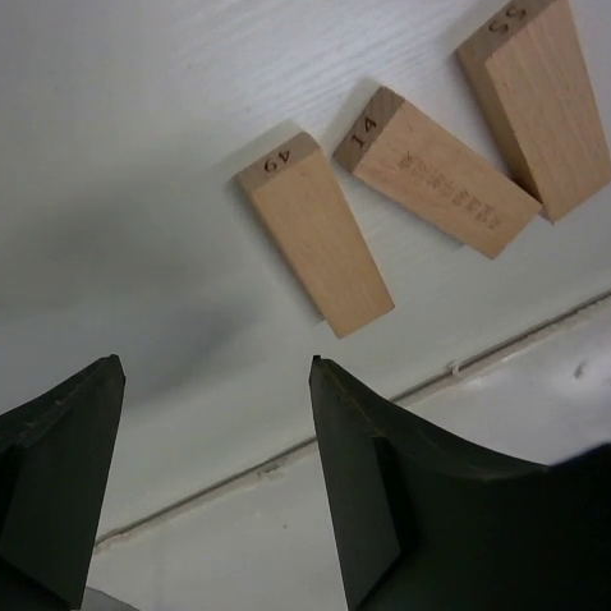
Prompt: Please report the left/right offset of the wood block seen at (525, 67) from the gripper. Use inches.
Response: About 3.5 inches right.

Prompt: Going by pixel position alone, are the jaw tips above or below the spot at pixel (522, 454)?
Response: The jaw tips appear above the spot at pixel (522, 454) in the photo.

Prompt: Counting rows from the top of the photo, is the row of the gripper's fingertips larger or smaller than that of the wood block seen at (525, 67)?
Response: The row number is larger for the gripper's fingertips.

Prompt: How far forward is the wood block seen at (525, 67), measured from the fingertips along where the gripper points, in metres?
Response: It's 0.057 metres.

